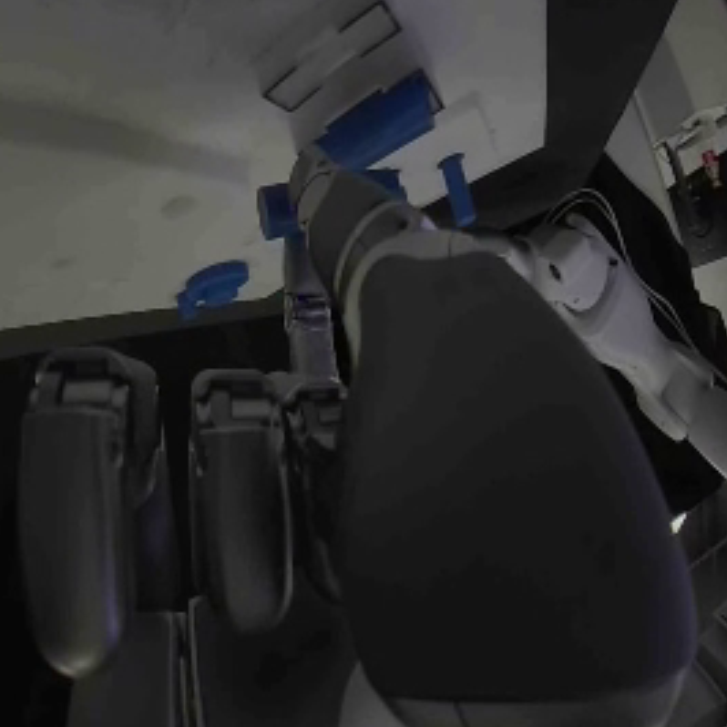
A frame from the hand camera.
[request] Distance from camera to pixel [619, 23]: does it exceed 8 cm? Return a boolean.
[reply] true
[request] depth check: pixel [520, 25] beyond pixel [192, 61]? Return a boolean.
[reply] true
[request] Give the depth of pixel [184, 184] relative to the camera. (Unit: cm) Roughly is fine. Leave out the unit.
[reply] 17
[request] Depth of pixel [364, 12] from the viewer? (Unit: cm) Roughly is fine. Leave out the unit.
[reply] 10
[request] Tell me the distance from the viewpoint to pixel [556, 56]. (Unit: cm) Roughly is fine. Leave out the unit.
[reply] 18
